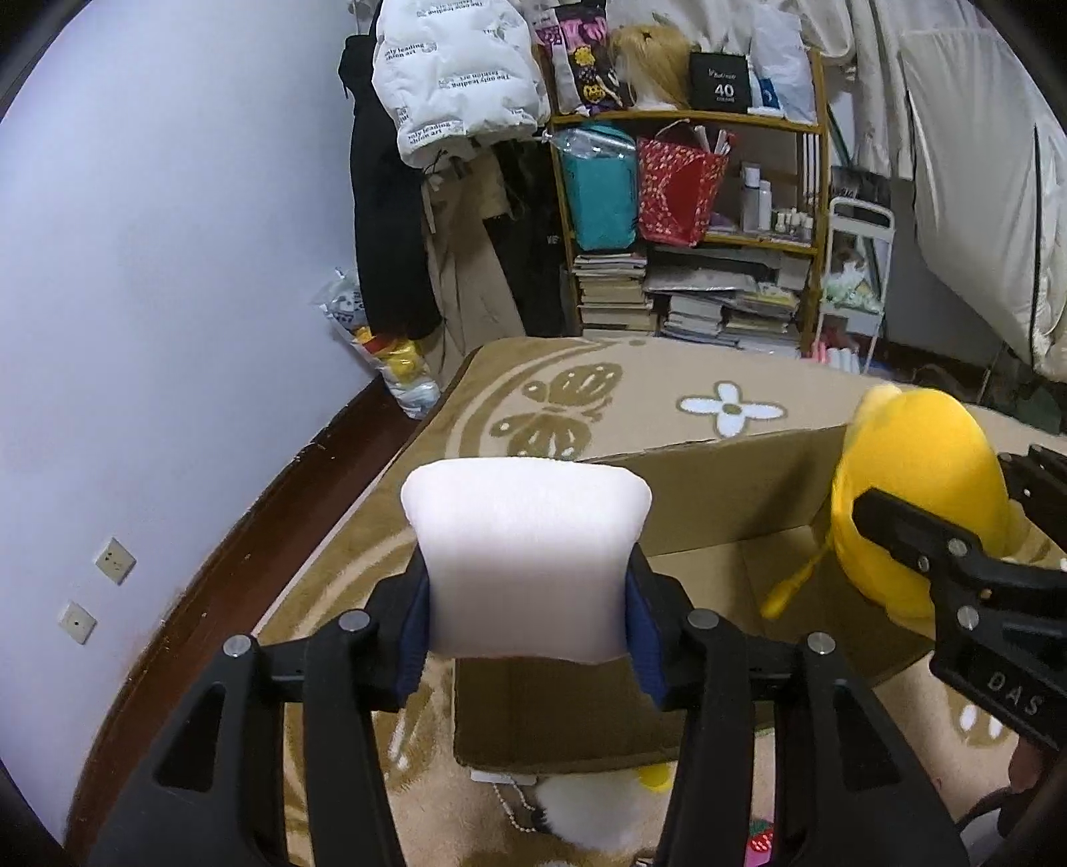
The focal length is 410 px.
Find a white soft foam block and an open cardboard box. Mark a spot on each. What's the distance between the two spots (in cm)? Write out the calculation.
White soft foam block: pixel (527, 527), depth ≈ 10.0 cm
Open cardboard box: pixel (721, 494), depth ≈ 22.7 cm
Gap across the image ≈ 11.7 cm
Depth gap = 22.7 − 10.0 = 12.7 cm
Distance = √(gap across the image² + depth gap²) = √(11.7² + 12.7²) = 17.3 cm
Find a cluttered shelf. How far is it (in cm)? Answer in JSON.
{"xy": [694, 221], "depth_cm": 80.2}
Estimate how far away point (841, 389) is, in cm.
38.6
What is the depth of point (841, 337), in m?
0.957
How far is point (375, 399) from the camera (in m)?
1.241
